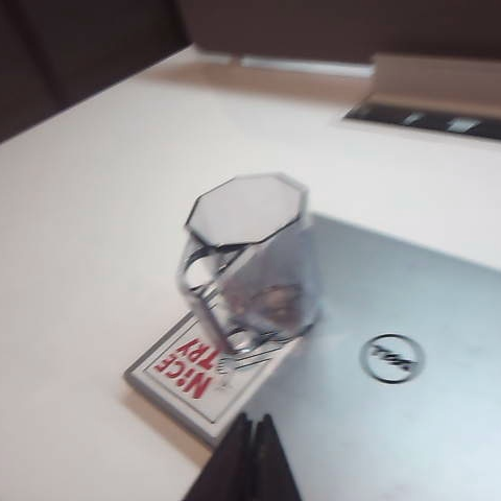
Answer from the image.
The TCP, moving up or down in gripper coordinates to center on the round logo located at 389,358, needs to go 0.152 m down.
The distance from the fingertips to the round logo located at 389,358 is 0.242 m.
